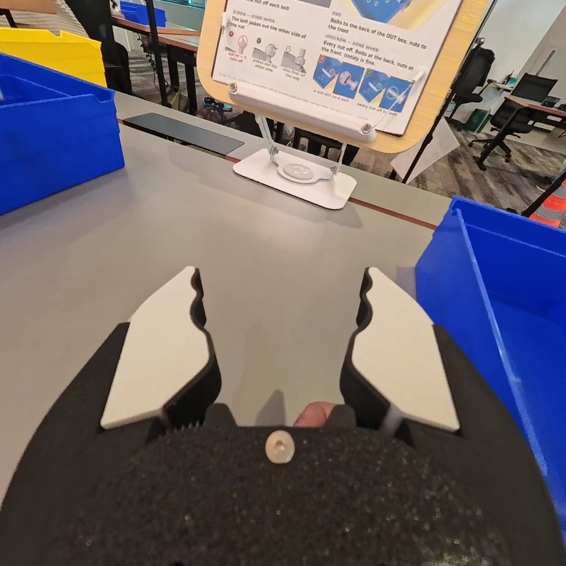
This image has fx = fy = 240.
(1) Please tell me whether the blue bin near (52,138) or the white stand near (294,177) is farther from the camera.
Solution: The farther one is the white stand.
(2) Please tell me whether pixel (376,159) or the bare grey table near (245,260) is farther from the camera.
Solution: The farther one is pixel (376,159).
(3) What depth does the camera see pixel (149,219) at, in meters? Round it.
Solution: Pixel (149,219) sits about 0.32 m away.
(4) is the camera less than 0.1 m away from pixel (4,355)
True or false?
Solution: false
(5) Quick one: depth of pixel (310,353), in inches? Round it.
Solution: Looks like 9 in.
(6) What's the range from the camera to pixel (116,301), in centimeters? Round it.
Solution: 23 cm or so.
